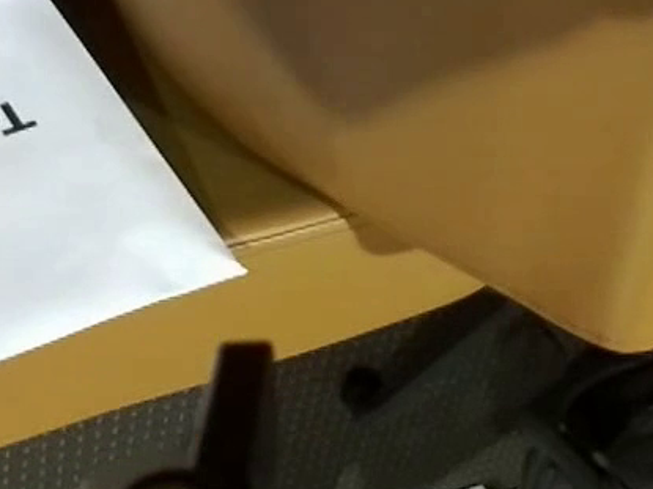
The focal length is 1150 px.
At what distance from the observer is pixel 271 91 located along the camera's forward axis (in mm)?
564

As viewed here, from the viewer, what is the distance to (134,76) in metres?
0.65

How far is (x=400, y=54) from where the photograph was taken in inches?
19.22

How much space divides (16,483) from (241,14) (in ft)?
3.86

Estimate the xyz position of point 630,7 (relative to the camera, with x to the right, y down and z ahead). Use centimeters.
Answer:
(10.7, -8.3, 40.2)

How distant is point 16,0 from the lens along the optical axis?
0.64 meters

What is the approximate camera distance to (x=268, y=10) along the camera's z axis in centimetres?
53.3

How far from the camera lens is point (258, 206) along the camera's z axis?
57.9cm

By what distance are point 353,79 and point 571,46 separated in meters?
0.12

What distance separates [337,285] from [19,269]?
0.570 feet

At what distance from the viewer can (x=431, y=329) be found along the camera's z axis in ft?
6.01

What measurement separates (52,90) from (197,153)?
7.8 cm

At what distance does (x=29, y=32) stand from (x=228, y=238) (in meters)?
0.17

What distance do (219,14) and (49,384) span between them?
0.20 metres

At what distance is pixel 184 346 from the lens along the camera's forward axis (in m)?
0.58

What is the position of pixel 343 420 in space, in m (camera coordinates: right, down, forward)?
(0.030, 0.289, 1.882)

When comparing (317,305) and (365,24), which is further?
(317,305)

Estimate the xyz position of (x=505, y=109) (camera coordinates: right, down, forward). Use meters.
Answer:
(0.073, -0.054, 0.464)

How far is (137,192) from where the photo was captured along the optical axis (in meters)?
0.55
